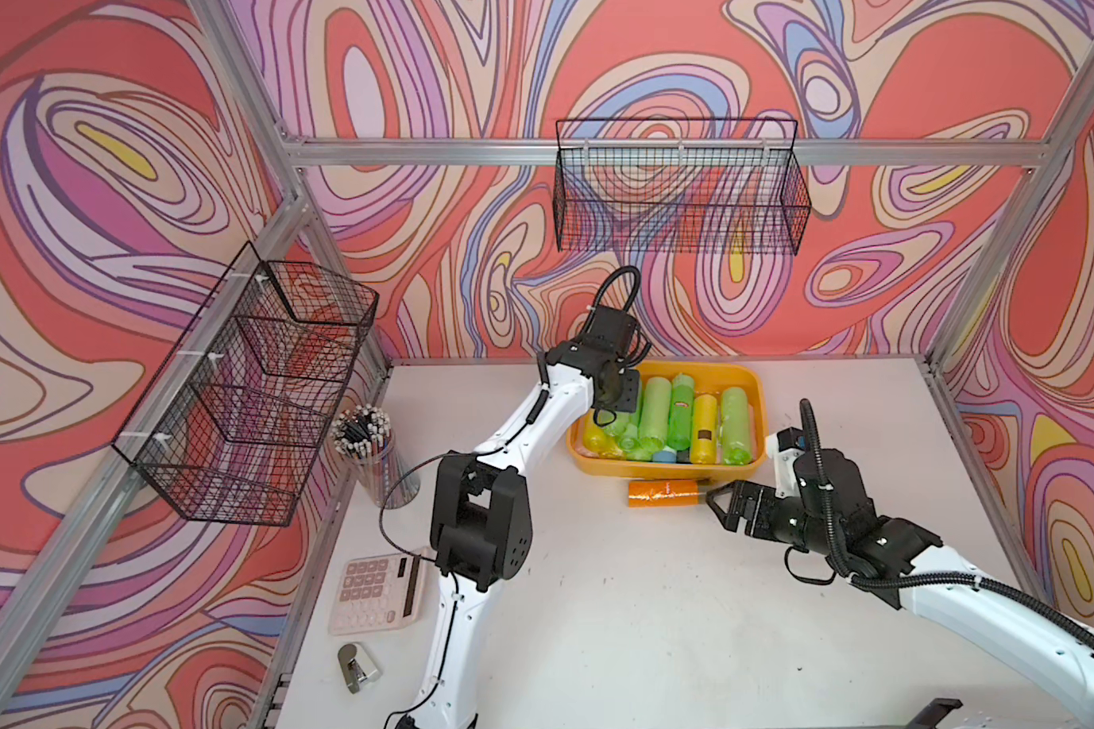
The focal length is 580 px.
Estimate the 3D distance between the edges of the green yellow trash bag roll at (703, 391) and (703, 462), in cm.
14.0
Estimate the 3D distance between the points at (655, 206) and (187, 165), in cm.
66.0
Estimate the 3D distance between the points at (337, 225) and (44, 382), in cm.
54.5
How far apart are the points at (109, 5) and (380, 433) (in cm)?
56.2
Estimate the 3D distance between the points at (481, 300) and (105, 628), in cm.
74.8
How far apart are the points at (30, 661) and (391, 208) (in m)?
0.75
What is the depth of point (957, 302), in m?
1.17
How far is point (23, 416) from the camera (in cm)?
53.1
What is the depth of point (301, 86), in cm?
84.6
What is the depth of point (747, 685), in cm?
82.1
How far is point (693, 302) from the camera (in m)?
1.16
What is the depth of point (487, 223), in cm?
102.7
